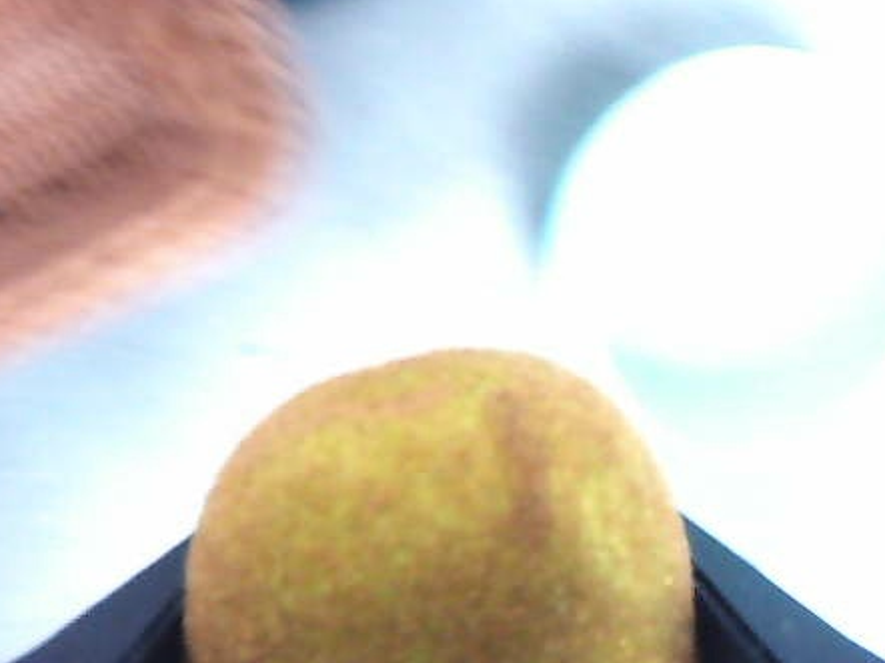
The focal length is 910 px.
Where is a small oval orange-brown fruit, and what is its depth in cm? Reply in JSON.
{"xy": [439, 563], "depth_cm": 8.2}
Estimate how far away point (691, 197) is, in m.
0.319
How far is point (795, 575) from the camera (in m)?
0.345
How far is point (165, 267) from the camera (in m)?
0.233
